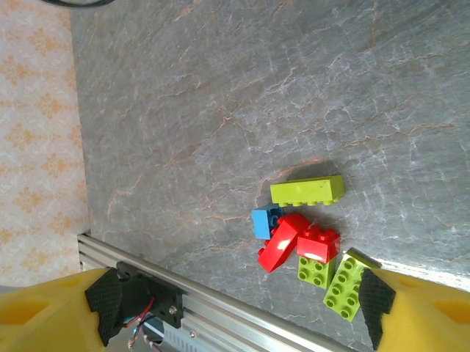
Prompt: Suppose the picture is rotated 180 degrees. Which side of the gripper would the yellow-green brick at 325,190 then be on, left or right?
Response: left

Prompt: Which sideways error, left or right from the camera's view, does the gripper have when the yellow-green brick at 325,190 is the reference?
Response: left

